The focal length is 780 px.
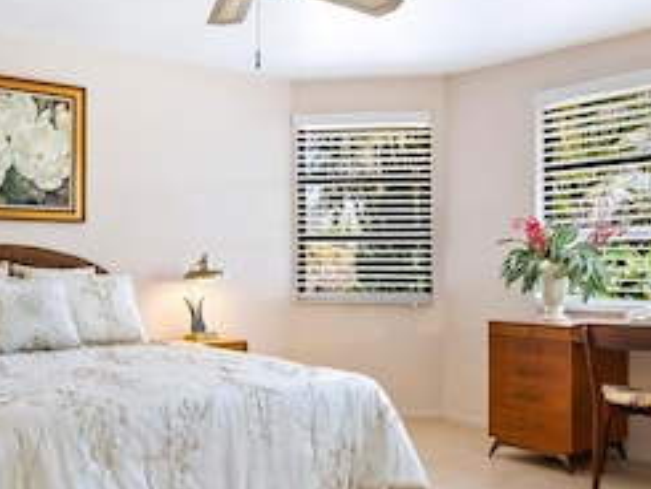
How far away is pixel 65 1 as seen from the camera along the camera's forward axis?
3924 millimetres

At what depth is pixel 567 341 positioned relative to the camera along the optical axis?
421 cm

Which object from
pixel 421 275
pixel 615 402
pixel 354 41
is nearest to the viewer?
pixel 615 402

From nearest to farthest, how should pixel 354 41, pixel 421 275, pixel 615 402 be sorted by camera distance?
pixel 615 402, pixel 354 41, pixel 421 275

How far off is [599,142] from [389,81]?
5.11 feet

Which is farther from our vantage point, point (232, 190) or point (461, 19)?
point (232, 190)

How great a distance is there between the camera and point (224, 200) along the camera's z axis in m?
5.36

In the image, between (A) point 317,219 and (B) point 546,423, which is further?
(A) point 317,219

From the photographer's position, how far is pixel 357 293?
566cm

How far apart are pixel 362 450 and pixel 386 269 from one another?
2.71 meters

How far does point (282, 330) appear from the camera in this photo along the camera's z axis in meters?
5.63

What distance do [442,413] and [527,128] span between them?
2059mm

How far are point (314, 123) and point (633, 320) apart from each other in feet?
8.45

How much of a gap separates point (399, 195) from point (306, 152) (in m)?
0.74

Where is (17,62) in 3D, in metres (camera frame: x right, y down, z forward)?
(-1.80, -1.06, 4.47)

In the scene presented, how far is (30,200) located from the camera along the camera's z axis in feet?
14.7

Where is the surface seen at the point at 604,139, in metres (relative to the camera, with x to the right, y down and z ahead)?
(1.67, -0.63, 4.80)

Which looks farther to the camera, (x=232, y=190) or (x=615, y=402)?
(x=232, y=190)

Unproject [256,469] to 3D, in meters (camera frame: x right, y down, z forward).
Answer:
(-0.25, 0.79, 2.73)

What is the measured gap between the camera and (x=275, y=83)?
18.5ft

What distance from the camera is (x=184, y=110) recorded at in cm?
518

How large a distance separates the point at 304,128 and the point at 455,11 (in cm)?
178

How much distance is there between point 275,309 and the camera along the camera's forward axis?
18.4 feet
